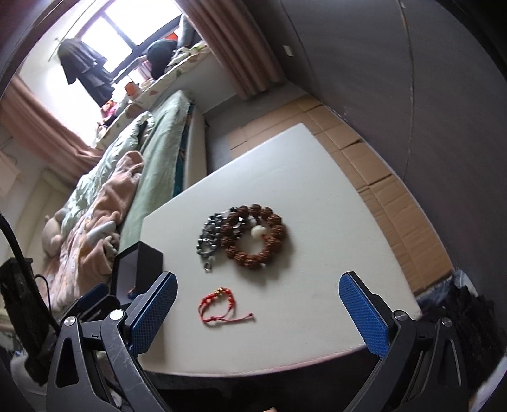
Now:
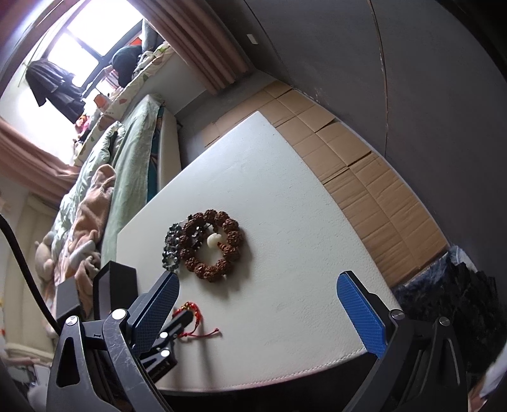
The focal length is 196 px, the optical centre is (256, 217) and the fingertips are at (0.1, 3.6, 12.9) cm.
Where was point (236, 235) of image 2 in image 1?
[281, 229]
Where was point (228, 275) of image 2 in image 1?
[267, 264]
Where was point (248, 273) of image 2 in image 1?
[288, 265]
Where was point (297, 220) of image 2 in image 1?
[336, 222]
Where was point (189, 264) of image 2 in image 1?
[231, 251]
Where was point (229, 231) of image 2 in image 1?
[274, 225]
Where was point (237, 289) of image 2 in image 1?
[276, 278]
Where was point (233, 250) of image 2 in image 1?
[278, 242]
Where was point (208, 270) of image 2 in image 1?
[250, 258]
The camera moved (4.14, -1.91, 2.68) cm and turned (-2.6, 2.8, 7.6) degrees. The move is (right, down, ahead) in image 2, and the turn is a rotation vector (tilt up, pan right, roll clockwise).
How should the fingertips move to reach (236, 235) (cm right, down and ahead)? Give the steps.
Same point in image 1: (281, 229)
Lens distortion: small
Corrected for the turn = (281, 229) rotated by (2.6, -2.8, -7.6) degrees = (272, 217)
Disparity in x = 272 - 236 = 36 px
Pixels from centre = 272 - 256 = 16 px
Depth = (focal length * move right - pixels from centre * move ahead) / disparity = (196 * 4.14 - 16 * 2.68) / 36 = (811.44 - 42.88) / 36 = 768.56 / 36 = 21.3 cm
Right of the camera = (x - centre x) * depth / focal length = (236 - 256) * 21.3 / 196 = -2.2 cm
Down from the camera = (y - centre y) * depth / focal length = (235 - 217) * 21.3 / 196 = 2.0 cm
Offset = (right, down, depth) - fingertips = (-2.2, 2.0, 21.3) - (0.1, 3.6, 12.9) = (-2.3, -1.6, 8.4) cm
Would closing now pinch that exact spot? no
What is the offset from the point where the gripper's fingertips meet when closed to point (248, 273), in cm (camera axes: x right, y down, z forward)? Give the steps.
Same point in image 1: (288, 265)
Lens distortion: small
Corrected for the turn = (288, 265) rotated by (2.6, -2.8, -7.6) degrees = (283, 251)
Disparity in x = 283 - 248 = 35 px
Pixels from centre = 283 - 256 = 27 px
Depth = (focal length * move right - pixels from centre * move ahead) / disparity = (196 * 4.14 - 27 * 2.68) / 35 = (811.44 - 72.36) / 35 = 739.08 / 35 = 21.1 cm
Right of the camera: about -0.9 cm
Down from the camera: about 6.2 cm
Offset = (right, down, depth) - fingertips = (-0.9, 6.2, 21.1) - (0.1, 3.6, 12.9) = (-1.0, 2.6, 8.2) cm
Would closing now pinch that exact spot? no
